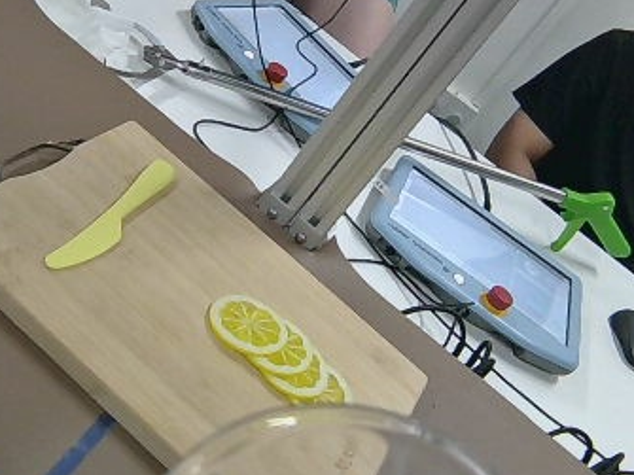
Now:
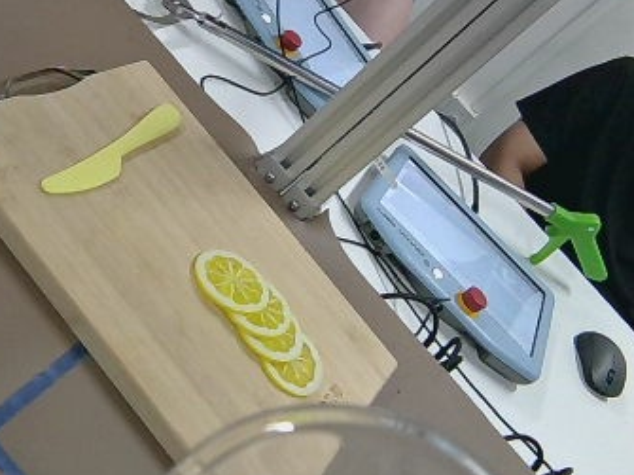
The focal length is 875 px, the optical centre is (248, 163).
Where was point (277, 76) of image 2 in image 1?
[269, 109]
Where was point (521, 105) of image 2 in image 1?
[518, 94]
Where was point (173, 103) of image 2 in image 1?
[165, 157]
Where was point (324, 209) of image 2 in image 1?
[331, 235]
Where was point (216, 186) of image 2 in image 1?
[220, 232]
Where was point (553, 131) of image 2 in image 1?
[554, 115]
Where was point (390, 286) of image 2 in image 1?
[414, 299]
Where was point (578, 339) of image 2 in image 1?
[612, 320]
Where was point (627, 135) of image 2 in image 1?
[628, 107]
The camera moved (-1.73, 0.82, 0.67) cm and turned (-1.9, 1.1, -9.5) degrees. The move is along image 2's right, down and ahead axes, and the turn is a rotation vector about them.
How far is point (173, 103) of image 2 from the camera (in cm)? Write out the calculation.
In image 1: (165, 157)
Lens distortion: small
With the camera's turn undone = (165, 157) rotated by (1.9, -1.1, 9.5) degrees = (153, 113)
Parallax in x = 153 − 173 = -20 px
Pixels from centre = 153 − 248 = -95 px
Depth = (focal length × move right − pixels from centre × move ahead) ÷ parallax = (875 × (-1.73) − (-95) × 0.67) ÷ (-20) = (-1513.75 − (-63.65)) ÷ (-20) = -1450.1 ÷ (-20) = 72.5 cm
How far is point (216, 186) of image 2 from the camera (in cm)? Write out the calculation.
In image 1: (220, 232)
Lens distortion: small
With the camera's turn undone = (220, 232) rotated by (1.9, -1.1, 9.5) degrees = (195, 196)
Parallax in x = 195 − 216 = -21 px
Pixels from centre = 195 − 248 = -53 px
Depth = (focal length × move right − pixels from centre × move ahead) ÷ parallax = (875 × (-1.73) − (-53) × 0.67) ÷ (-21) = (-1513.75 − (-35.51)) ÷ (-21) = -1478.24 ÷ (-21) = 70.4 cm
